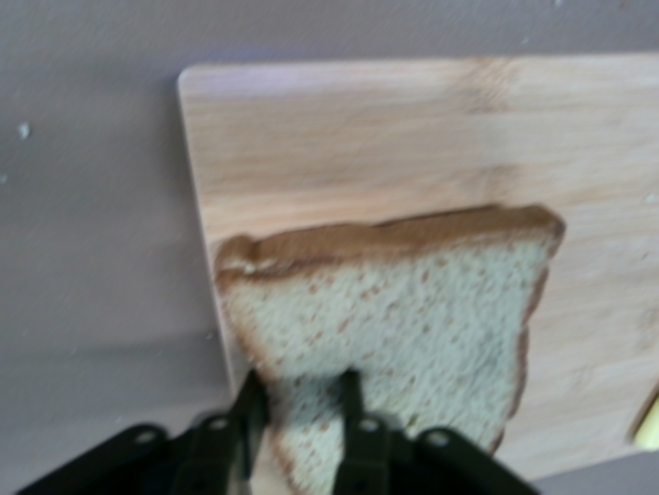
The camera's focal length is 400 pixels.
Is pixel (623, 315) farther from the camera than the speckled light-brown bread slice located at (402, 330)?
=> Yes.
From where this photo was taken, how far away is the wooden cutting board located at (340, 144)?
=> 0.128 metres.
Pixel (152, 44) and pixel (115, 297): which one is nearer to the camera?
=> Pixel (152, 44).
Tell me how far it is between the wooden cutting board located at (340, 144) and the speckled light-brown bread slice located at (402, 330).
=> 0.067 metres.
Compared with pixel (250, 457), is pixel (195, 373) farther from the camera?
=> Yes.
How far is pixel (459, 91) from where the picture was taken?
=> 0.129 metres.
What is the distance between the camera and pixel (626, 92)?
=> 0.142 metres.
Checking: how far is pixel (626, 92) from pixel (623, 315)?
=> 0.109 metres.
